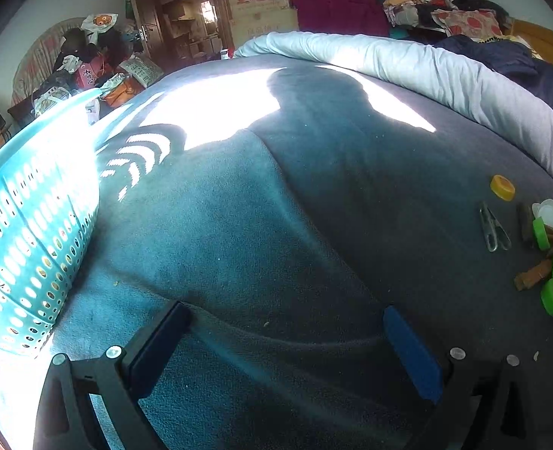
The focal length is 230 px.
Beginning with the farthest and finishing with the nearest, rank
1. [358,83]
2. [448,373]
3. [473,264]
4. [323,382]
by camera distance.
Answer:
[358,83]
[473,264]
[323,382]
[448,373]

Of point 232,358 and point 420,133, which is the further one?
point 420,133

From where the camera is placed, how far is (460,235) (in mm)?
133

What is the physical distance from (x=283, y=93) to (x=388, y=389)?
16.13 inches

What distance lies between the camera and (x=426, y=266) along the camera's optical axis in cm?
12.3

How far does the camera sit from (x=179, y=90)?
51.2 centimetres

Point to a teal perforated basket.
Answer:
(26, 240)

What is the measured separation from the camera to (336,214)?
0.160m

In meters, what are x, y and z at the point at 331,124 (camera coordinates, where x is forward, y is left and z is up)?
(0.254, -0.065, 0.120)

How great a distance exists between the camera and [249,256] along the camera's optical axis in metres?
0.143

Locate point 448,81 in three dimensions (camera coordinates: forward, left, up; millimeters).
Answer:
(292, -331, 287)

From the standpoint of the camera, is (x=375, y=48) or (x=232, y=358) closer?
(x=232, y=358)

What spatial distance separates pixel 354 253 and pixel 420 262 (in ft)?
0.147

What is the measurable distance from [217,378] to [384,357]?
0.274 ft

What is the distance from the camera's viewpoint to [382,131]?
0.239 metres

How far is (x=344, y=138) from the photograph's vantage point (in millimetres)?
230

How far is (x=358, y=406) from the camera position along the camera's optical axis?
78 millimetres

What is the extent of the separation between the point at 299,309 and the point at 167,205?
14.1cm
